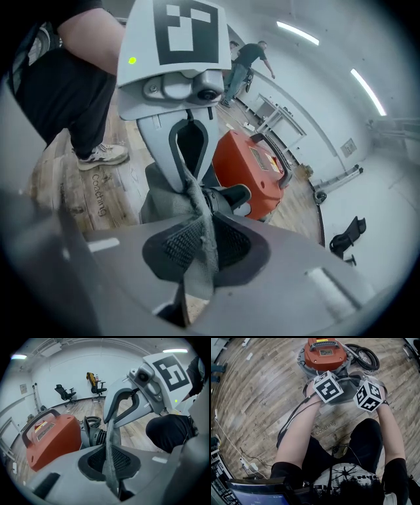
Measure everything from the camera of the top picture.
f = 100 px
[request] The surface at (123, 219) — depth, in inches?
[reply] 12.2 inches
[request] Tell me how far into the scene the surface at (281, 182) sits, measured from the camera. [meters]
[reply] 0.182 meters
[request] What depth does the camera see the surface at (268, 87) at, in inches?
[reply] 118.2 inches
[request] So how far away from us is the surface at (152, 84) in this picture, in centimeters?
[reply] 5.9 centimeters
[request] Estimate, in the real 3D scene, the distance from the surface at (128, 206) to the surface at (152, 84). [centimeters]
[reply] 49.3 centimeters
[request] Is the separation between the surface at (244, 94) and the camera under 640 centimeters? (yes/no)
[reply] yes
